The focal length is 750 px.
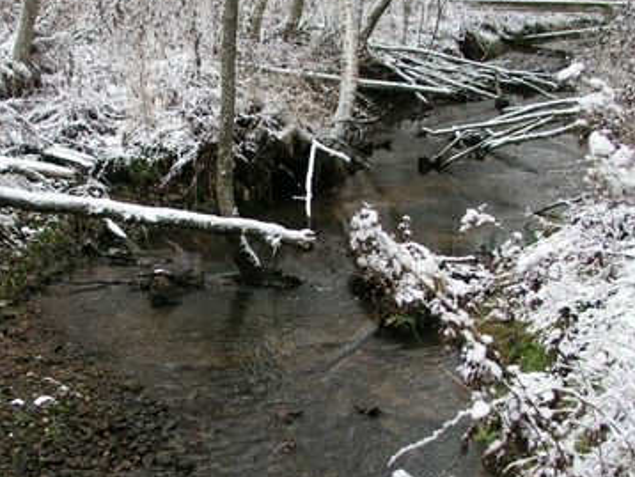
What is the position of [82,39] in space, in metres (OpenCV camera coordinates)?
(-3.18, -2.67, 10.13)

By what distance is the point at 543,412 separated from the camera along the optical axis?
2.49m

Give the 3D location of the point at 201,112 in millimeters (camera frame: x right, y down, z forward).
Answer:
(-1377, -1471, 8874)

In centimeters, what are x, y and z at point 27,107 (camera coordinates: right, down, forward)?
(-344, -155, 879)

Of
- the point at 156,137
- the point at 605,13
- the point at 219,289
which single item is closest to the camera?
the point at 219,289

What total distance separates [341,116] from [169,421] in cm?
619

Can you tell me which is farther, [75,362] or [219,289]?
[219,289]

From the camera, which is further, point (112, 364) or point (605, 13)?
point (605, 13)

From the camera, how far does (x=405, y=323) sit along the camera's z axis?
6565 millimetres

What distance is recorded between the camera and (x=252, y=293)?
726 cm

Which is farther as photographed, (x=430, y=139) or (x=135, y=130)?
(x=430, y=139)

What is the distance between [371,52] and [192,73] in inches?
220

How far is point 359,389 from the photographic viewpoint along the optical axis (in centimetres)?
568

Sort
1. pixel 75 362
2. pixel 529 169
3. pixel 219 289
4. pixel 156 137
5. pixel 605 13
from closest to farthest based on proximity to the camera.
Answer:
pixel 75 362 < pixel 219 289 < pixel 156 137 < pixel 529 169 < pixel 605 13

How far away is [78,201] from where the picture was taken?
6.47 m

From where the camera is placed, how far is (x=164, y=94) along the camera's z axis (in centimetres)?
908

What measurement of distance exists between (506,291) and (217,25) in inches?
228

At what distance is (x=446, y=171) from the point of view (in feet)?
35.4

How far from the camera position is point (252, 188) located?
9.17m

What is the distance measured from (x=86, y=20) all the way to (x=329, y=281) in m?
5.38

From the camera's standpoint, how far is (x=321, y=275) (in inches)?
305

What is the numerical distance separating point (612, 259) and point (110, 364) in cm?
373

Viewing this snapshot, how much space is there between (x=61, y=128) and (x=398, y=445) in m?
5.72
